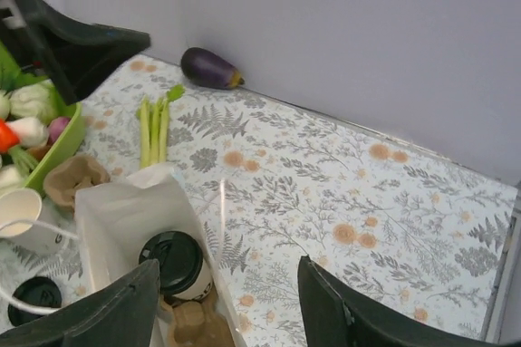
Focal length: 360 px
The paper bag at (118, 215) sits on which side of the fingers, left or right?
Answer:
Left, that's it.
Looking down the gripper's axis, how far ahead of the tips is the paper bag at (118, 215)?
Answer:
Close to 20.7 cm.
